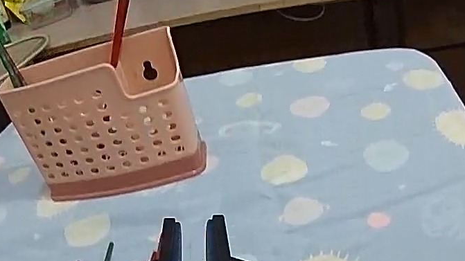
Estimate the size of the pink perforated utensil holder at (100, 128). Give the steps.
Physical size ≈ 16.0 cm
Opposite edges: (79, 50), (124, 192)
Apparent size = √((124 − 79)² + (192 − 50)²) = 149 px
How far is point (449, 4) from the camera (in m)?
0.79
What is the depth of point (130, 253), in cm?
37.9
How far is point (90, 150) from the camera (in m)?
0.43
